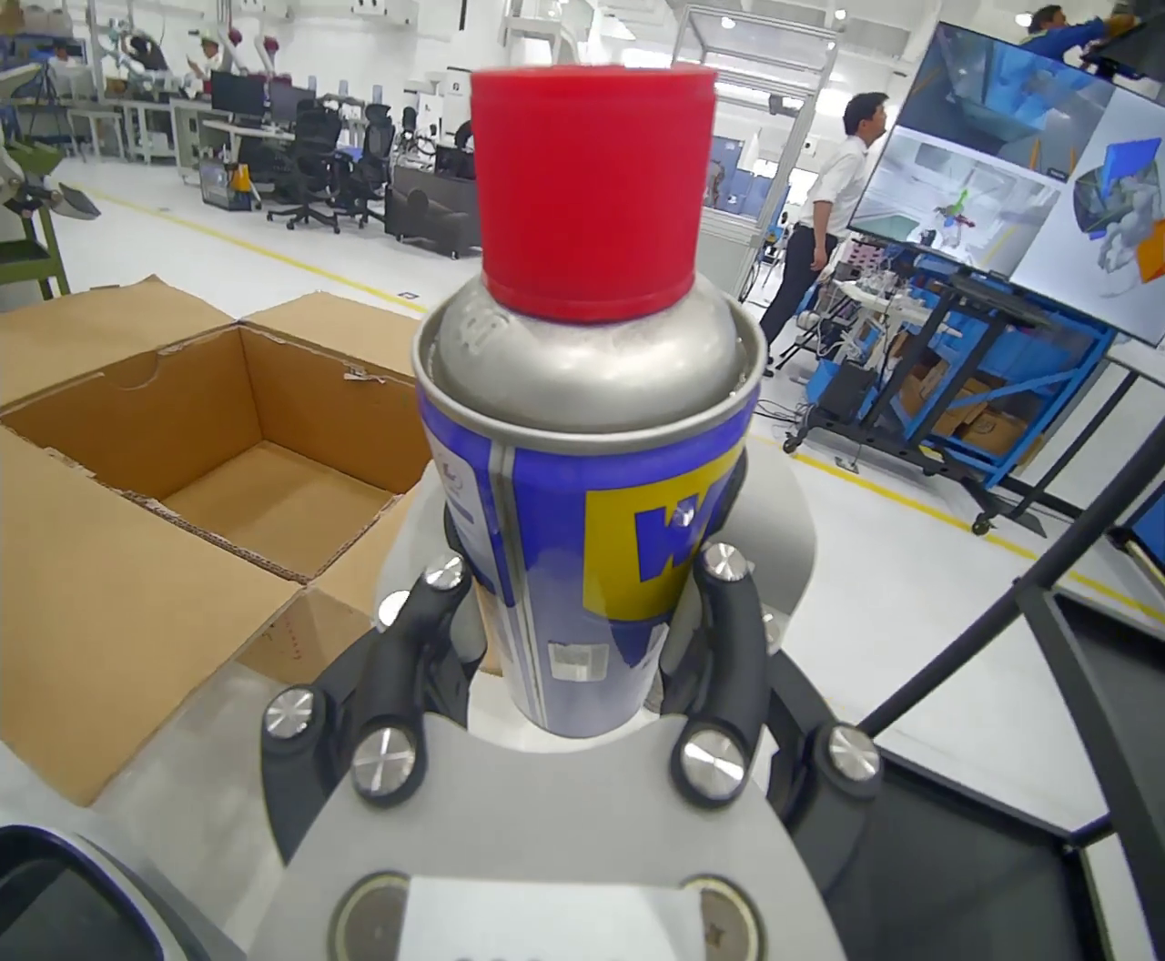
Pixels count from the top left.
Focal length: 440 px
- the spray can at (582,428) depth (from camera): 0.067 meters
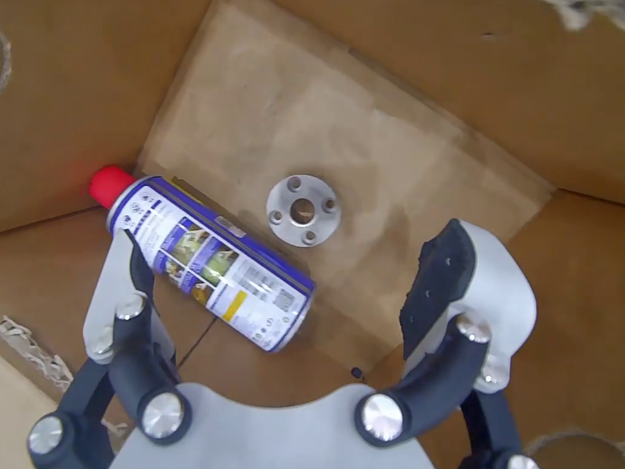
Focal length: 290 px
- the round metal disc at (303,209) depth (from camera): 0.224 meters
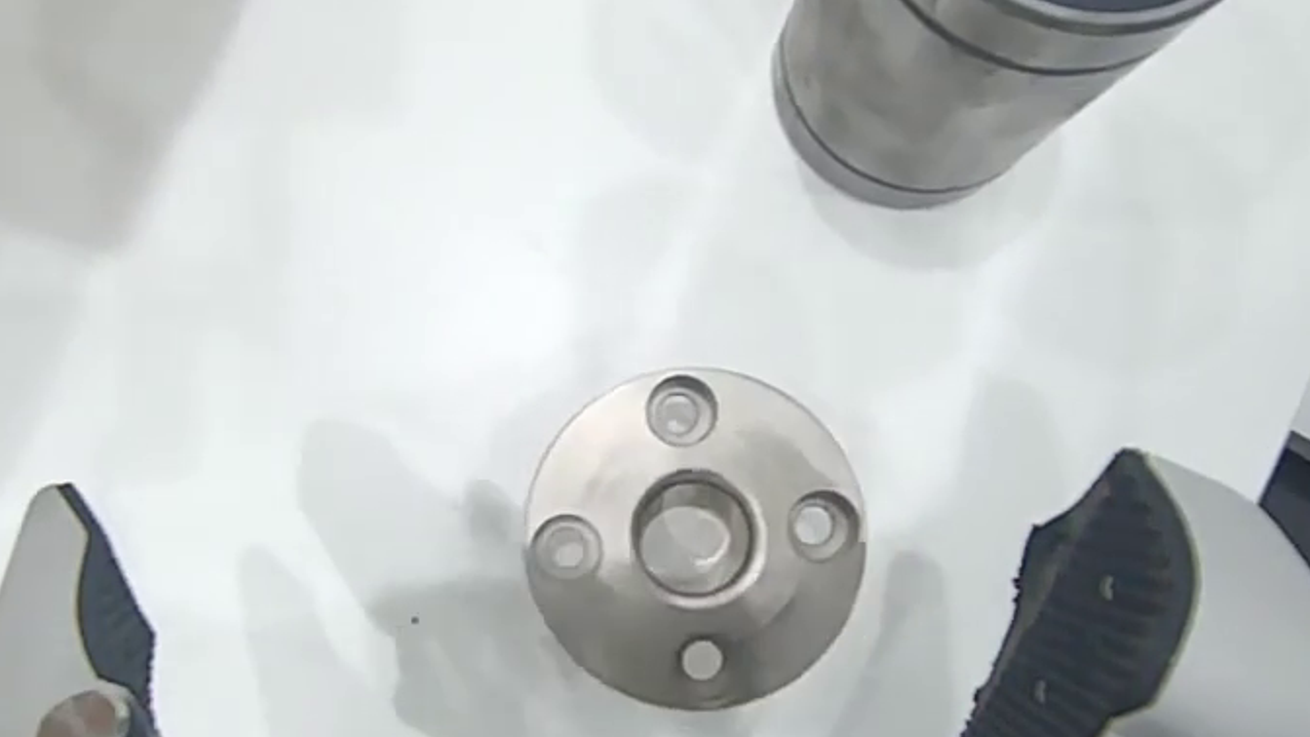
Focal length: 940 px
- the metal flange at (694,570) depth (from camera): 0.157 meters
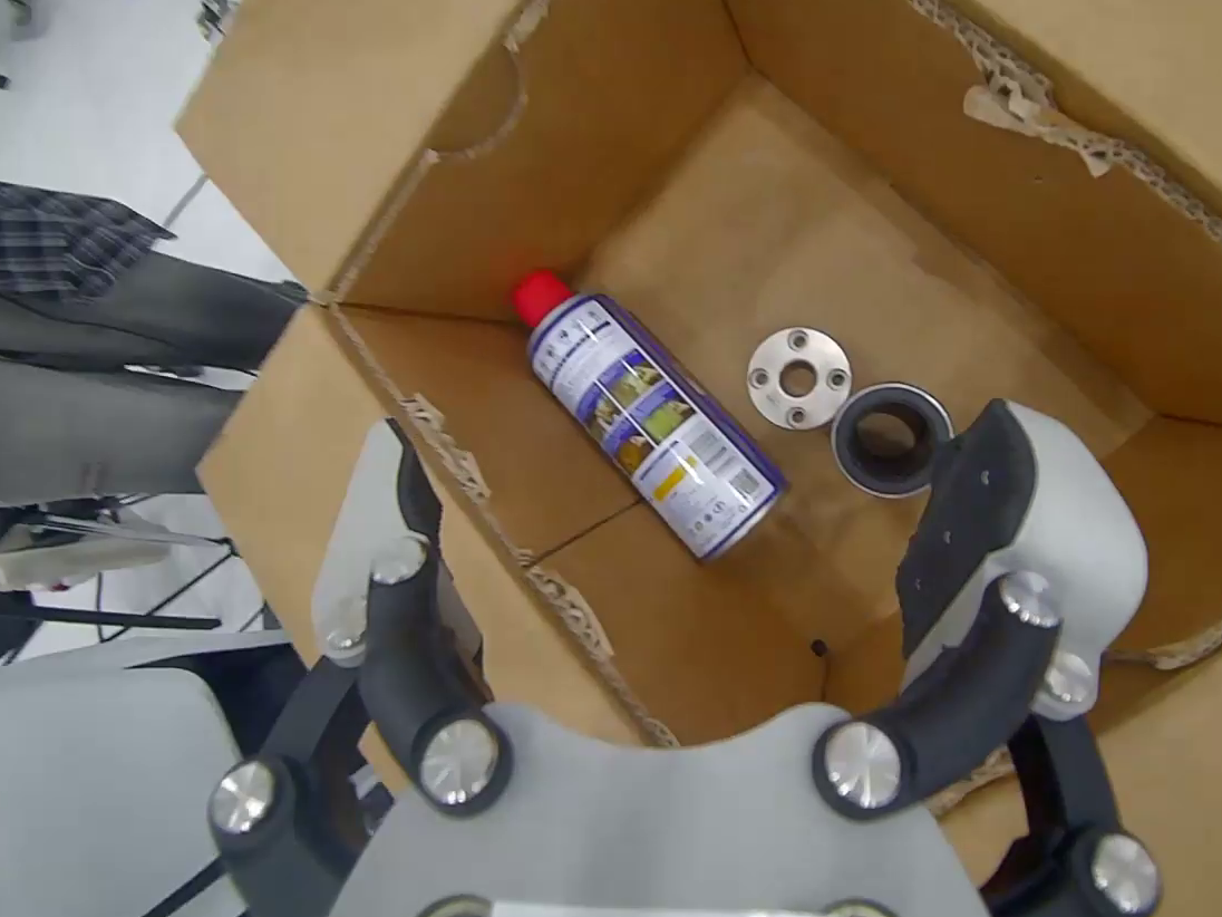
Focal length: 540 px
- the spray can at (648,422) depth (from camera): 0.282 meters
